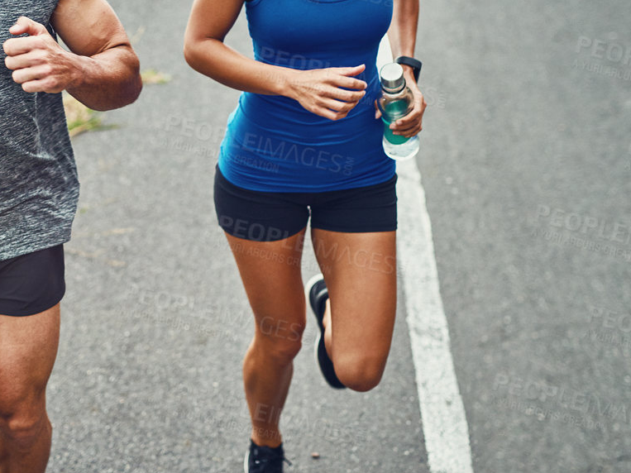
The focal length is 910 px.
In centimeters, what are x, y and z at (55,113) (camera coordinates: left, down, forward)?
(86, -41, 292)

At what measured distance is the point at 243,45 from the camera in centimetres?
672

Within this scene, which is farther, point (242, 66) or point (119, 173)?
point (119, 173)

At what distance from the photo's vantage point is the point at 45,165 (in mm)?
2857

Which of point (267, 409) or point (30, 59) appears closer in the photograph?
point (30, 59)

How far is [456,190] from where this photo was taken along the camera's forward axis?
5.43 metres

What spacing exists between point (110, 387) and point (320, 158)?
5.41 feet

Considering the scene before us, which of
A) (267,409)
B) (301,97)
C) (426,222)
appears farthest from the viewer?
(426,222)

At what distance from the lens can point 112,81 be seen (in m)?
2.69

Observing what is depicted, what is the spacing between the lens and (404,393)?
4.20 m

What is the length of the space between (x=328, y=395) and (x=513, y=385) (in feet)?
2.75

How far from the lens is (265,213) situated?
10.3 feet

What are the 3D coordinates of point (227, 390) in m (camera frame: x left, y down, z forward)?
(0.41, 0.70, 4.15)

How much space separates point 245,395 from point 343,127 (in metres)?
1.35

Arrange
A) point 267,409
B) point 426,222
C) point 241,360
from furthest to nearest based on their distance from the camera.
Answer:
point 426,222, point 241,360, point 267,409

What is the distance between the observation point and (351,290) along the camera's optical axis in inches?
126

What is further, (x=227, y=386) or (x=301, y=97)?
(x=227, y=386)

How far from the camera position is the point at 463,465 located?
3891 millimetres

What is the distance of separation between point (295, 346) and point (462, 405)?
43.6 inches

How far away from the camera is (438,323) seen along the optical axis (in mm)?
4547

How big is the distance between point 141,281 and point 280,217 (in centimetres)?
172

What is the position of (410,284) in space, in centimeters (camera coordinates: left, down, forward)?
(-48, 24, 478)

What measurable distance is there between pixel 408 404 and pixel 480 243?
1.25 m
